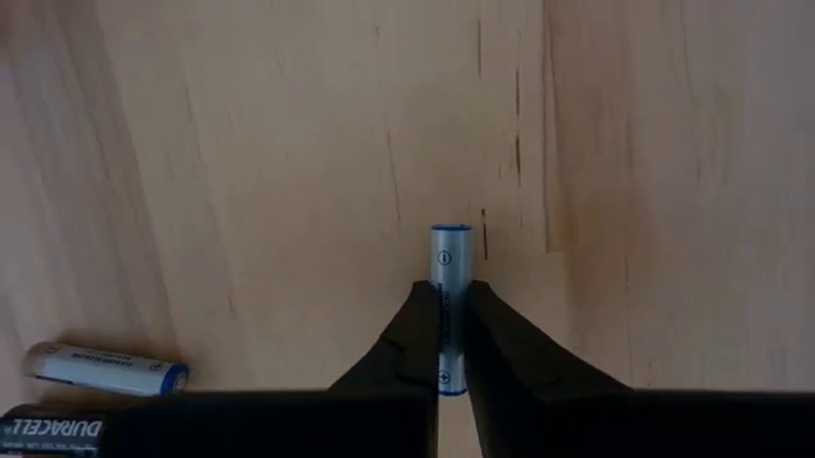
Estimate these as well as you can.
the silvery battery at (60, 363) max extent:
4.3 centimeters
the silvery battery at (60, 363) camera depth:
11.3 centimeters
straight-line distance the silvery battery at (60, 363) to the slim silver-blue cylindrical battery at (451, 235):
11.3 centimeters
